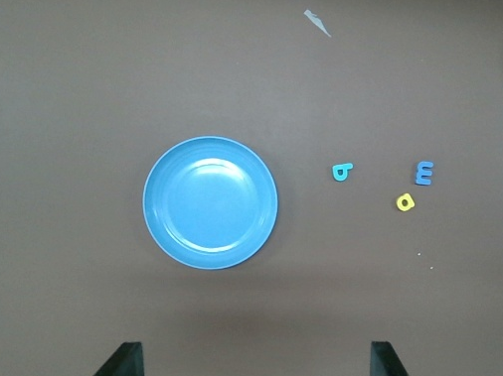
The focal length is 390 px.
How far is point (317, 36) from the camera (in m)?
0.58
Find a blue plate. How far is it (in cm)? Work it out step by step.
Position in the image: (210, 199)
Edges: (143, 202), (276, 202)
Apparent size = 276 - 143 = 133 px
True size ~ 19.6 cm
Depth = focal length * true size / apparent size = 390 * 19.6 / 133 = 57.5 cm
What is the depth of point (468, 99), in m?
0.60
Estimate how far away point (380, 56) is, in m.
0.59
